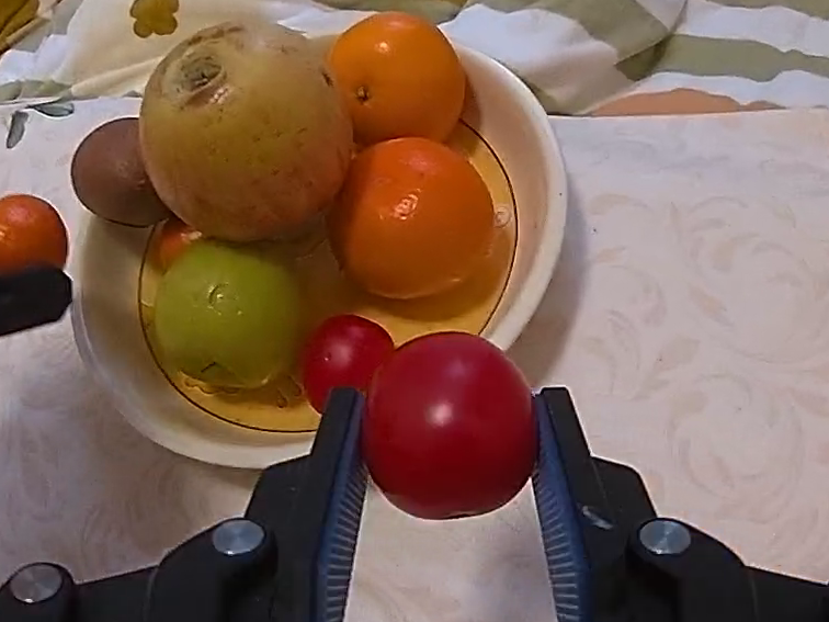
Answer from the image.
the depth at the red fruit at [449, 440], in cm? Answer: 10.2
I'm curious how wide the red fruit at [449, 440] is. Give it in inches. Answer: 1.1
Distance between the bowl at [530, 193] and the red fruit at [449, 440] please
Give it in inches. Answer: 6.3
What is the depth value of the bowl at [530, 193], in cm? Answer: 25.2
